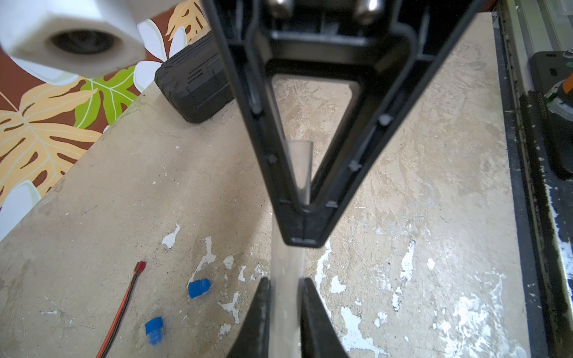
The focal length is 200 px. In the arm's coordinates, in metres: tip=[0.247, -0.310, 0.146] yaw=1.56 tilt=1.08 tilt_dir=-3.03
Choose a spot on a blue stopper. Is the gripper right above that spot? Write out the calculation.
Blue stopper: pixel (200, 286)
Where the gripper would land: (285, 290)
Gap right in the image ≈ -0.126 m
Gap up in the image ≈ 0.020 m
Image right, in the arm's axes = (cos(yaw), sin(yaw)) = (cos(1.56), sin(1.56)) = (0.011, 1.000)
Image up, in the arm's axes = (-sin(yaw), cos(yaw)) = (-1.000, 0.011)
Move = gap right × image right + gap up × image up = -0.126 × (0.011, 1.000) + 0.020 × (-1.000, 0.011) = (-0.021, -0.126) m
Target = tip + move = (0.247, -0.310) + (-0.021, -0.126) = (0.226, -0.436) m
Length of the move = √((-0.021)² + (-0.126)²) = 0.128 m
Lined up (within 0.02 m)? 0.128 ≥ 0.02, so no
